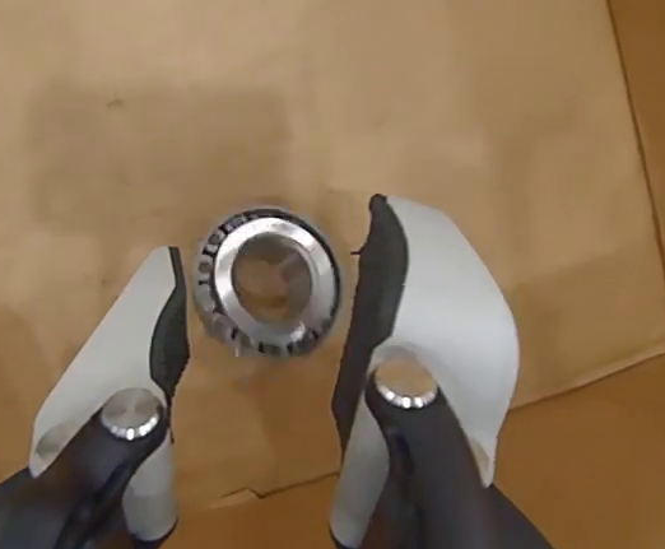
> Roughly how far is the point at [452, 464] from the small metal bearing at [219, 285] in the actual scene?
About 8.0 cm.
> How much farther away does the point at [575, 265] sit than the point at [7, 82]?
About 2.8 cm.
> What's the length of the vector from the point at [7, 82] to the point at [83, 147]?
About 2.5 cm.
